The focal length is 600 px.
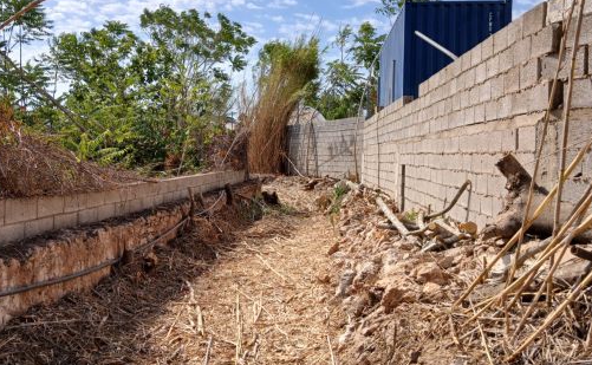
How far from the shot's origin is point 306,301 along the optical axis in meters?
5.06

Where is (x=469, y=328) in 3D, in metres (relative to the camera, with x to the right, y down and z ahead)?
(0.84, 0.71, 2.92)

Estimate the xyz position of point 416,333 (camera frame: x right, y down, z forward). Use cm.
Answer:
(64, 81, 322)

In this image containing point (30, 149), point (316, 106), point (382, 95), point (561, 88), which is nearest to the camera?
point (561, 88)

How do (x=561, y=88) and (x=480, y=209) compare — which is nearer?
(x=561, y=88)

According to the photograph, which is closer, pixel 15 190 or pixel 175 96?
pixel 15 190

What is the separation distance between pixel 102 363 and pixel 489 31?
286 inches

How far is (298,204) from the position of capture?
11.7 meters

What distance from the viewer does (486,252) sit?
152 inches

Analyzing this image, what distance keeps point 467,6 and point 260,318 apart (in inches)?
240

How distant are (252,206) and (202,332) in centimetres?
609

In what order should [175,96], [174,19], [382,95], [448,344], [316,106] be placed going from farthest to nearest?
[316,106]
[174,19]
[382,95]
[175,96]
[448,344]

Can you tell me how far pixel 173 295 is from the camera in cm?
523

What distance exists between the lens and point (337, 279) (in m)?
5.27

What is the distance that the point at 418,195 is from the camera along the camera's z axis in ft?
24.2

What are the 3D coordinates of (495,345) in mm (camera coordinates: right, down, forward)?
(891, 729, 2712)

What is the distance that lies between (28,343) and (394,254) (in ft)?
9.07

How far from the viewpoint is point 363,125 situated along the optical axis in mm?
14229

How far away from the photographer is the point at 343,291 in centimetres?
469

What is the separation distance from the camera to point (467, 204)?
5192 mm

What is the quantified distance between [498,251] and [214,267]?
338cm

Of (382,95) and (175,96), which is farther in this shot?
(382,95)

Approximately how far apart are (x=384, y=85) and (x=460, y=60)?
19.1 feet
